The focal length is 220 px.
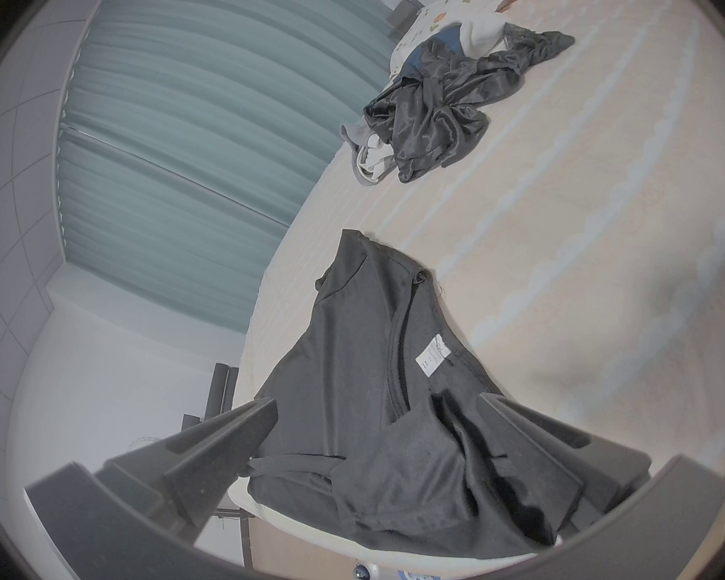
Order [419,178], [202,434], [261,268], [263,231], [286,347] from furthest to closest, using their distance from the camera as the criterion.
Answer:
[261,268], [263,231], [286,347], [419,178], [202,434]

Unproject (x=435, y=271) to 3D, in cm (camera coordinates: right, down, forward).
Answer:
(7.3, -1.8, 21.0)

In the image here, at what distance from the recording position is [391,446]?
16.8 cm

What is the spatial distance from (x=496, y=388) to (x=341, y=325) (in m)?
0.225

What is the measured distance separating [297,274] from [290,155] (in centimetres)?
112.5

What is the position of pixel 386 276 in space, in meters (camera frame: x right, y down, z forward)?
(0.029, -0.017, 0.260)

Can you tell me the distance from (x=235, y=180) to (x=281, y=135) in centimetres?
47.1

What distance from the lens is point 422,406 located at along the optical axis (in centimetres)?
16.0

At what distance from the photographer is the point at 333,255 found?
45.9 centimetres

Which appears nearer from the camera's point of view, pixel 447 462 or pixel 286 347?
pixel 447 462

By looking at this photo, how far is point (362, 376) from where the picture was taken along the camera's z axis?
0.781ft

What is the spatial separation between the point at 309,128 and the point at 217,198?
854mm

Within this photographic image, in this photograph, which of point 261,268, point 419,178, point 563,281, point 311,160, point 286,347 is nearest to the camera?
point 563,281

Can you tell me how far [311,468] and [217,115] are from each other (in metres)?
1.811

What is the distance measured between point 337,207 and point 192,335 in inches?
97.34

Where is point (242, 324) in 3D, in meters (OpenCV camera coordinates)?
(-1.422, 0.406, 2.392)

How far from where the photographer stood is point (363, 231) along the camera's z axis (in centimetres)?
38.2

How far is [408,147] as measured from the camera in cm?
27.0

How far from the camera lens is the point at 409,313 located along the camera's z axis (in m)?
0.215

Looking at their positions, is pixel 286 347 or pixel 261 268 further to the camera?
pixel 261 268

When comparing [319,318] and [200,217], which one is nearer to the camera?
[319,318]

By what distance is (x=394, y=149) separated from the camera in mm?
299

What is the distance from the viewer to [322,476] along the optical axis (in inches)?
8.77
